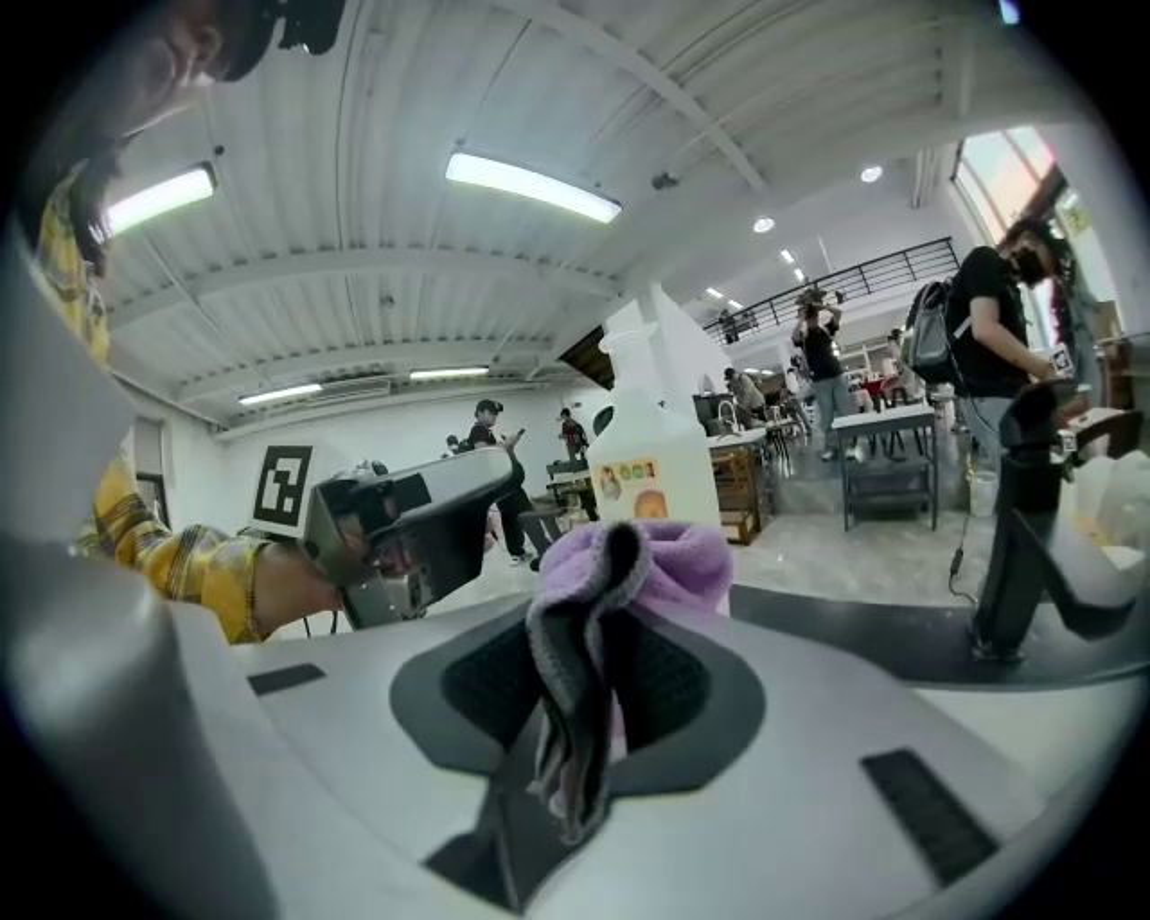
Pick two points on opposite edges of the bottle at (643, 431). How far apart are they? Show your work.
Real size ≈ 9.0 cm
Opposite edges: (595, 440), (698, 422)
Apparent size = √((698 - 595)² + (440 - 422)²) = 105 px
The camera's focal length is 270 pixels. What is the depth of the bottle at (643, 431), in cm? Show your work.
Depth = focal length · real size / apparent size = 270 · 9.0 / 105 = 23.1 cm
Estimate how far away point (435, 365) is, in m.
3.70
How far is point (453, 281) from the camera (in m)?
2.24
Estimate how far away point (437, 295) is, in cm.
236.9
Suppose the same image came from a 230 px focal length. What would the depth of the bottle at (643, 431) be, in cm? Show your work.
Depth = focal length · real size / apparent size = 230 · 9.0 / 105 = 19.7 cm
